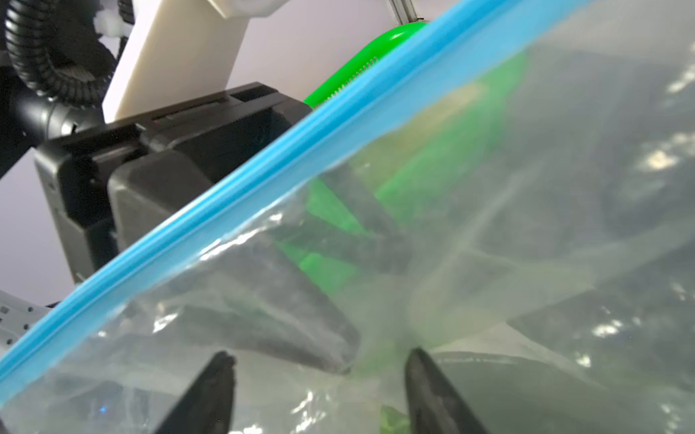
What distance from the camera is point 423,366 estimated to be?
3.74 inches

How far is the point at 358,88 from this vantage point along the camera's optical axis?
0.064 m

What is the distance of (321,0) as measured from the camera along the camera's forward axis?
632mm

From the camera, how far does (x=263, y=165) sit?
73mm

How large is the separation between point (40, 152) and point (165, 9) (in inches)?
2.01

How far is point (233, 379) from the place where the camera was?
9.8cm

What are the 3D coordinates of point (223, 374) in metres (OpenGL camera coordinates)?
(-0.034, -0.039, -0.092)

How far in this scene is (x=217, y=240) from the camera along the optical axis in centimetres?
7.9

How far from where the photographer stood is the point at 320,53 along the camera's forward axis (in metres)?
0.679

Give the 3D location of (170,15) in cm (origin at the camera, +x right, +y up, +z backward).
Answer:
(-4.8, 5.0, -8.1)

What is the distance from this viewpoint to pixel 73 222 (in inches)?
3.50

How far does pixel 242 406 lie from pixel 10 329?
44.4cm

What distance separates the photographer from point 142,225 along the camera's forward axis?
0.085m

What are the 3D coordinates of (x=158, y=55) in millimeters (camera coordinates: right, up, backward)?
(-55, 44, -89)
